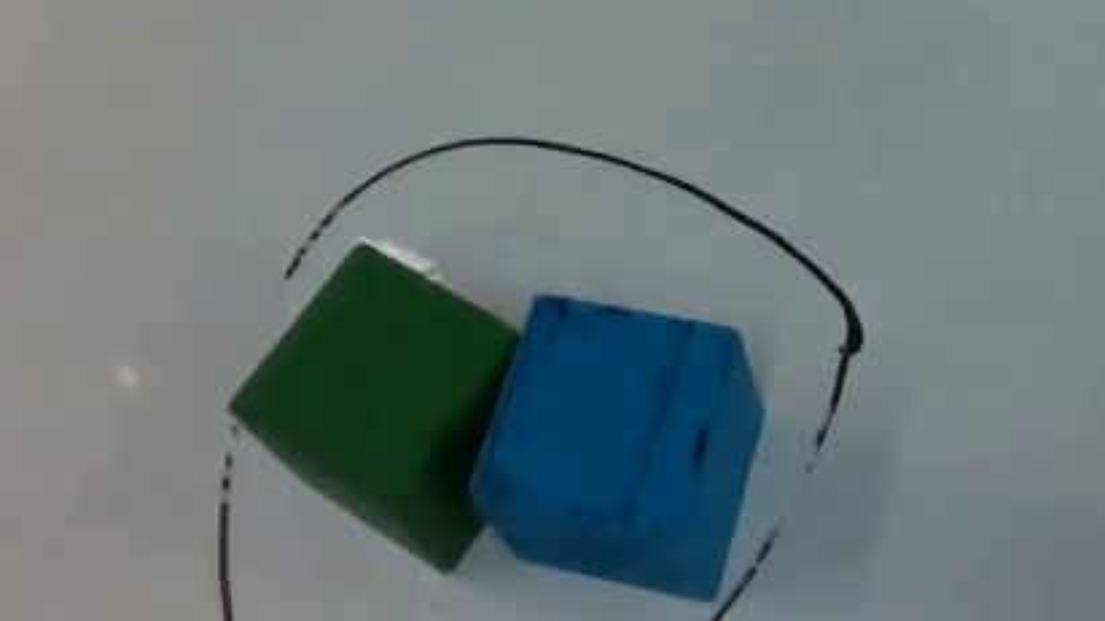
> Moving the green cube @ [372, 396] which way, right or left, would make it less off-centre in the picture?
Right
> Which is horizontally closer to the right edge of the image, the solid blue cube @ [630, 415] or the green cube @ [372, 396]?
The solid blue cube
